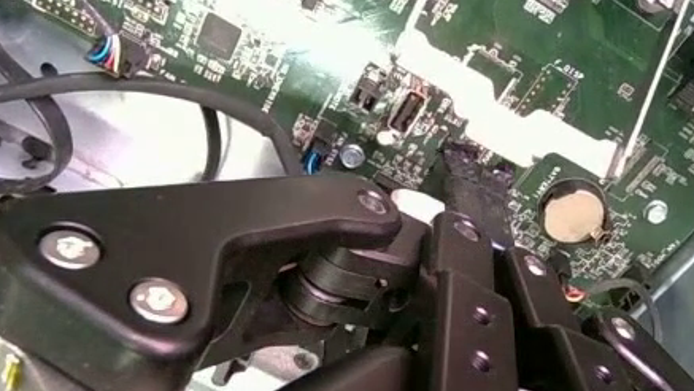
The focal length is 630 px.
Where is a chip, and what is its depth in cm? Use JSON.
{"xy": [216, 35], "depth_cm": 18.5}
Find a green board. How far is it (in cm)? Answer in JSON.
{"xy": [574, 51], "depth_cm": 18.1}
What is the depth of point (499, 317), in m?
0.097
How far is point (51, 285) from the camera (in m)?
0.066
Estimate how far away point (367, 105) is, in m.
0.192
